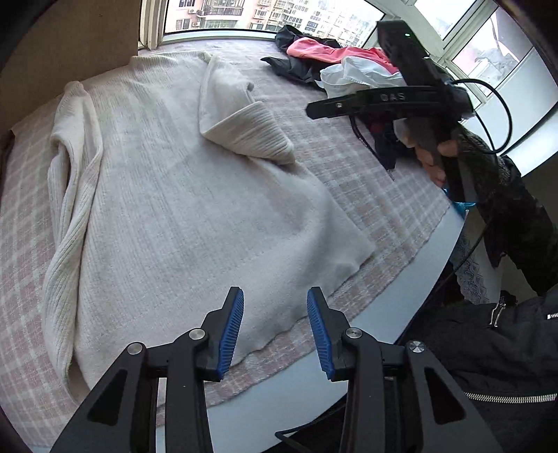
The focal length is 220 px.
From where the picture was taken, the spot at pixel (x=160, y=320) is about 15.4 cm away.
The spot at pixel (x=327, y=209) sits 25.8 cm from the camera.
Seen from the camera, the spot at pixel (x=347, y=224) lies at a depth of 25.9 cm.
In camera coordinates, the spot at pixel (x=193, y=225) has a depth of 19.4 cm.
